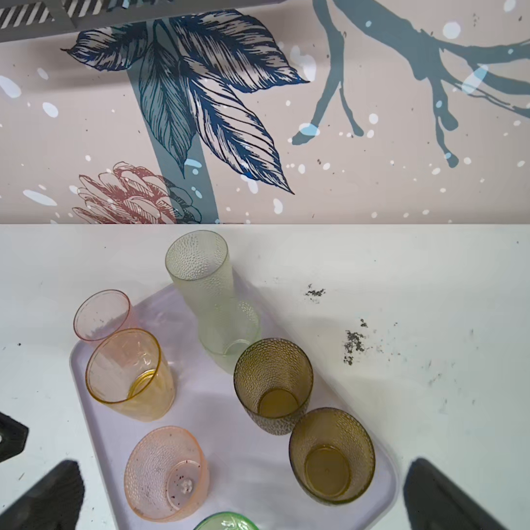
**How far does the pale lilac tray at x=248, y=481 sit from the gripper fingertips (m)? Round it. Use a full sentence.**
Measured at the fingertips, my distance to the pale lilac tray at x=248, y=481 is 0.30 metres.

